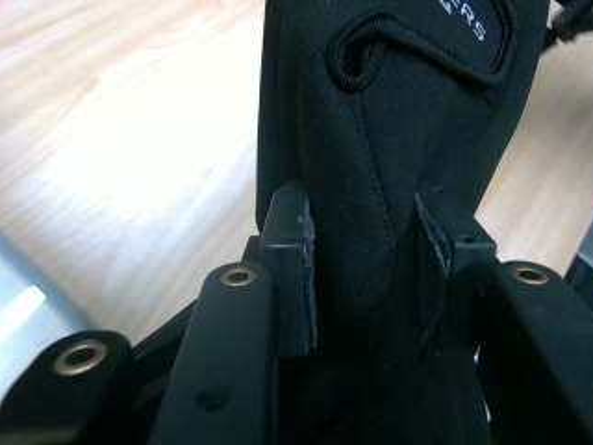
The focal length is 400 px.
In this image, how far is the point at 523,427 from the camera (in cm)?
5.9

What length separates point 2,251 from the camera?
0.809 feet

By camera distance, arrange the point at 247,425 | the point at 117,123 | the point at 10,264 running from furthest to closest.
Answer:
the point at 117,123 > the point at 10,264 > the point at 247,425

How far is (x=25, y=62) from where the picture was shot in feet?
0.951

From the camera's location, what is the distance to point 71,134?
277 millimetres

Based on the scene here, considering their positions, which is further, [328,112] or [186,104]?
[186,104]

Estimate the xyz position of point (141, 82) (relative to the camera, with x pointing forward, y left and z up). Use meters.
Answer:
(0.299, 0.110, 0.101)

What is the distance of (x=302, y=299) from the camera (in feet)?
0.270

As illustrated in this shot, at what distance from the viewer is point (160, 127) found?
0.948 ft

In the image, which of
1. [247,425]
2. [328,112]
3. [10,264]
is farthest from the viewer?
[10,264]

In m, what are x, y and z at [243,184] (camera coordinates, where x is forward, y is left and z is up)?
(0.284, 0.036, 0.026)

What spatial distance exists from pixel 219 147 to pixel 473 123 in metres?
0.215

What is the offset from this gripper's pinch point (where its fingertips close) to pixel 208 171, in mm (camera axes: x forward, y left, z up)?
(176, 74, 30)

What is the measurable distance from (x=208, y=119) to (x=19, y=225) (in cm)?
13.4

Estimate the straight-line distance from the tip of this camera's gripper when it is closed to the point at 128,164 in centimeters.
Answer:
21.3

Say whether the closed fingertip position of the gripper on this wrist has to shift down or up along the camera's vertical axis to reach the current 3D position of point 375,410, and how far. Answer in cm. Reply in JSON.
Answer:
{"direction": "down", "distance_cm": 4.9}

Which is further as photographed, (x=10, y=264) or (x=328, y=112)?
(x=10, y=264)

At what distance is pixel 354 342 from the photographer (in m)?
0.094

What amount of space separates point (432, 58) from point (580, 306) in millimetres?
61

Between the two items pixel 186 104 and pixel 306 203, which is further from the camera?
pixel 186 104

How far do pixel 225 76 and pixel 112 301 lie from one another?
178 millimetres

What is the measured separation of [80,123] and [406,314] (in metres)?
0.268

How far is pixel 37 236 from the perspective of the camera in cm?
25.2

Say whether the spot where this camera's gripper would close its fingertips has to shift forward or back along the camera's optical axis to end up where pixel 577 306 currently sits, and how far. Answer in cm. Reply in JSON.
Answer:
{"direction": "back", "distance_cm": 4.5}

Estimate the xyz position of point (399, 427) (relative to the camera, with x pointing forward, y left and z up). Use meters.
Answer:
(0.093, -0.024, -0.049)

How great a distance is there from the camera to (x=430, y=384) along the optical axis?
92 mm
